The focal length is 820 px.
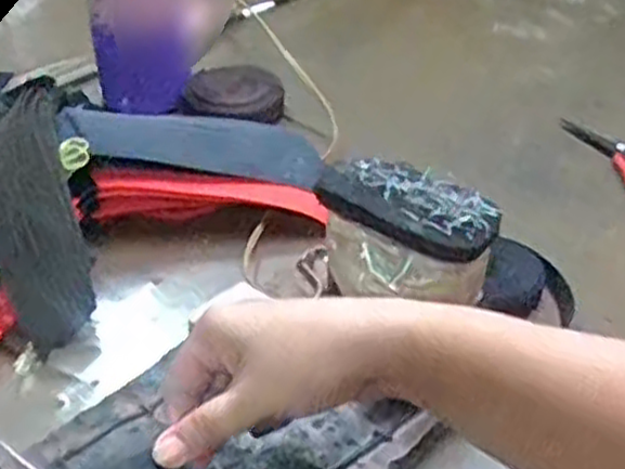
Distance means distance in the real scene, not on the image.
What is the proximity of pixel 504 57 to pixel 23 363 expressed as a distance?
36.82 inches

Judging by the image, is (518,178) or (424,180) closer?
(424,180)

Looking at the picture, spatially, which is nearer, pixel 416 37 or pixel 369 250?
pixel 369 250

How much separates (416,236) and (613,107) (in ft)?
2.711

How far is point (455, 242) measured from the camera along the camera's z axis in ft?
1.358

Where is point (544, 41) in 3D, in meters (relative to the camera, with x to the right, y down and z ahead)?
(0.317, -0.264, 1.127)

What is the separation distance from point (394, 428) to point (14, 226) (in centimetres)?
27.7

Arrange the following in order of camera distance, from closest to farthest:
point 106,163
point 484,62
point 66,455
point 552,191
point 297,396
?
point 297,396, point 66,455, point 106,163, point 552,191, point 484,62

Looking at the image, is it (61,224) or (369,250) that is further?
(61,224)

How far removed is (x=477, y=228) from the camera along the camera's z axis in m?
0.418

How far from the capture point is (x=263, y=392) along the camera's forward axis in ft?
1.158

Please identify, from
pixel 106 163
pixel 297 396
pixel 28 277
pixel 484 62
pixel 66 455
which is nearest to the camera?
pixel 297 396

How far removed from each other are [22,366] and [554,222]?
17.80 inches

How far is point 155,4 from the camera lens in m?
0.740

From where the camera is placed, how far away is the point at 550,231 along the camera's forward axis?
28.47 inches

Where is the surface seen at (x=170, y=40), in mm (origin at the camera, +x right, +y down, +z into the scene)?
(-133, -182, 765)

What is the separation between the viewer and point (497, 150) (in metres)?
0.714

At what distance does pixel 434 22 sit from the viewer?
1.284 m

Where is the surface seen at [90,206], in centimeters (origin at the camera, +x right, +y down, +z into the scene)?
(-16.2, -2.1, 59.2)

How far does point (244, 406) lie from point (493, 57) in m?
1.011

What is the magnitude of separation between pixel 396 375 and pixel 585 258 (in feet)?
1.402

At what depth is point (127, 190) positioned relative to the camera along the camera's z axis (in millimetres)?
595

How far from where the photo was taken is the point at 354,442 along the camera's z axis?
42.9 centimetres
